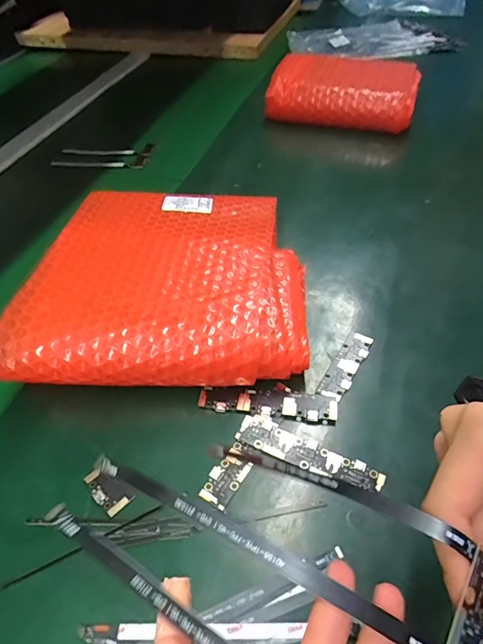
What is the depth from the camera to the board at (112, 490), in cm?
30.3
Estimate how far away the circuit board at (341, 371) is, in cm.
36.3
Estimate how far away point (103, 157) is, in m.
0.628
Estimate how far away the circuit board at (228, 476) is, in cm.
30.8
